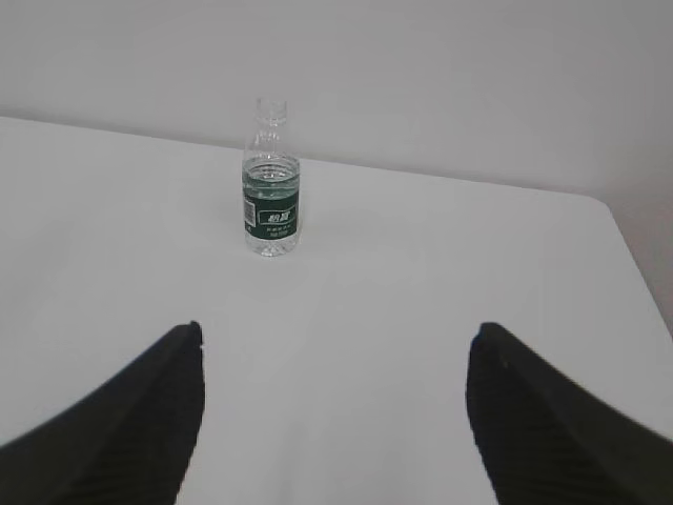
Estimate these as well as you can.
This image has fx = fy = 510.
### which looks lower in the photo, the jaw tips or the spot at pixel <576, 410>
the spot at pixel <576, 410>

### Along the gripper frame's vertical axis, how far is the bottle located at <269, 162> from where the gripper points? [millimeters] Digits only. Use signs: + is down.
74

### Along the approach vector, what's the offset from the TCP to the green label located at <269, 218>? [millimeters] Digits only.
400

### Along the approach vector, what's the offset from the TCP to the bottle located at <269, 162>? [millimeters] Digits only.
398

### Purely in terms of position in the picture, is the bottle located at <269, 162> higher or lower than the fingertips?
higher

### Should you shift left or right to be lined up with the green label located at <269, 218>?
left

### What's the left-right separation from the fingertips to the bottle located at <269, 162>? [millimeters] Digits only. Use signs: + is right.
-56

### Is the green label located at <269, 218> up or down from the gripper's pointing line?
down

